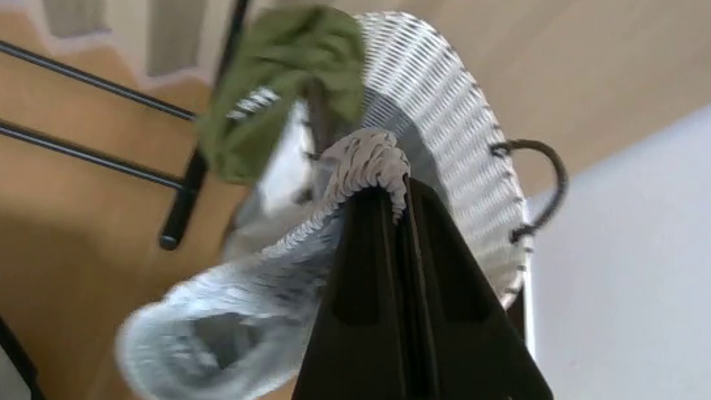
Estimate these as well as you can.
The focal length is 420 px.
Question: What depth does the camera see pixel (488,171) at? Report lengths in m.
Answer: 0.656

Question: What depth does the camera see pixel (600,315) at? Report lengths in m.
Answer: 0.883

Question: What depth does the camera see pixel (693,330) at? Report lengths in m.
Answer: 0.722

Question: What depth does the camera see pixel (583,379) at? Report lengths in m.
Answer: 0.868

Question: What depth does the camera see pixel (651,370) at? Report lengths in m.
Answer: 0.765

Question: What depth does the camera see pixel (408,139) at? Report lengths in m.
Answer: 0.788

Question: Give the depth of pixel (114,271) relative to the camera. Report lengths in m.
Answer: 0.734

Question: What is the direct line distance between pixel (583,379) and pixel (114,271)? Report lengths in m.
Answer: 0.934

